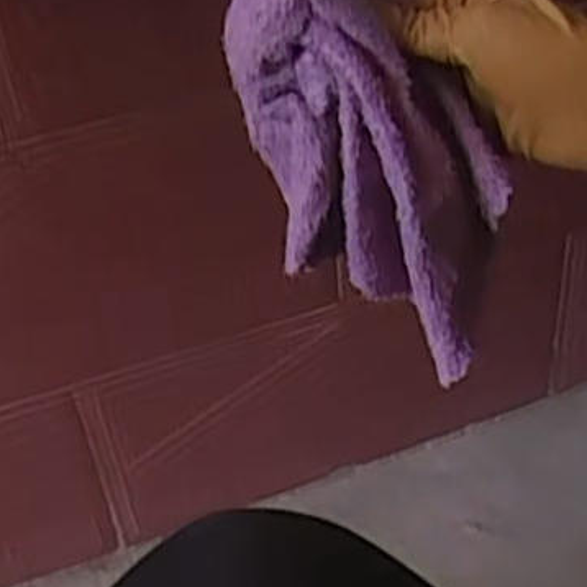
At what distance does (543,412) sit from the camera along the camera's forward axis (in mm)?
976

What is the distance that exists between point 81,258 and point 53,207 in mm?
60

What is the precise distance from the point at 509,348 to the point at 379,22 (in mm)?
529

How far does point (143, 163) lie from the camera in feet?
2.29

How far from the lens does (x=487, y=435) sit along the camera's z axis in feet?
3.16

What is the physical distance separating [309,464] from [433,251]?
488 mm

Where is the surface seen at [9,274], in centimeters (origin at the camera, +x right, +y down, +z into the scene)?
(-18.5, -1.2, 71.9)

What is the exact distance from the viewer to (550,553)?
86.1 cm

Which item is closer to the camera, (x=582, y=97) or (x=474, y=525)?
(x=582, y=97)

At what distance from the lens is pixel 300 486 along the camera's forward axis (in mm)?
916

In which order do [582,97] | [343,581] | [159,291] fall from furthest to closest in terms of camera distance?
1. [159,291]
2. [582,97]
3. [343,581]

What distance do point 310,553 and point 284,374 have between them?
495 mm

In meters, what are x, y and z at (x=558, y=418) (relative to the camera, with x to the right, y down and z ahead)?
(0.243, 0.115, 0.975)

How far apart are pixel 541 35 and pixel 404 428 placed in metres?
0.57

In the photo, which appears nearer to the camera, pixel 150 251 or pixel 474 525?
pixel 150 251

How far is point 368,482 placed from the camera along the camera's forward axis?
92.6cm

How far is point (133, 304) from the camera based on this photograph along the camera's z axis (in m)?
0.80

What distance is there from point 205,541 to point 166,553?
0.042 feet

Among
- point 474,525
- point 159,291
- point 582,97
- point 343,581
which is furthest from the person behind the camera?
point 474,525

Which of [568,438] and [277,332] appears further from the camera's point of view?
[568,438]

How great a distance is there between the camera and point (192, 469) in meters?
0.87

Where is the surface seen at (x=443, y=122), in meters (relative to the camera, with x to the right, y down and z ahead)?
(0.062, -0.070, 0.440)

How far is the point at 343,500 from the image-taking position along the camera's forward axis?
913 mm
